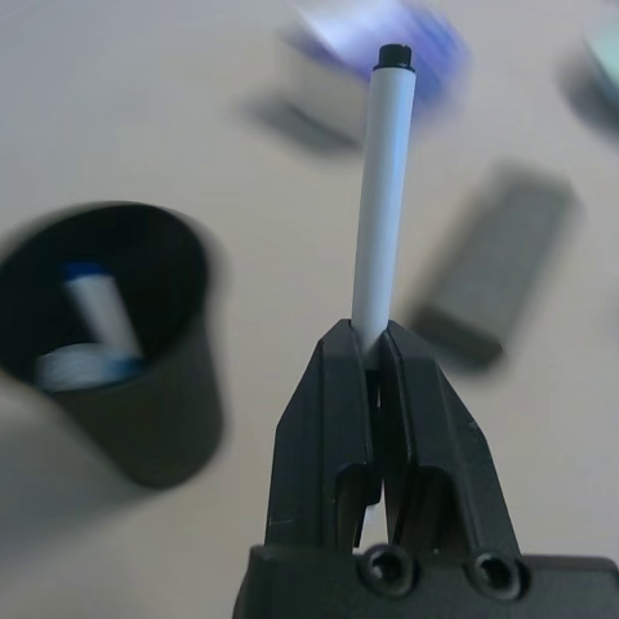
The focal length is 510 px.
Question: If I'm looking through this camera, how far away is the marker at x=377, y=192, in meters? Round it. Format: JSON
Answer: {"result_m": 0.11}

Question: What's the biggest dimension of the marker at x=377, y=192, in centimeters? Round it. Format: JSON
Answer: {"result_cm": 7}

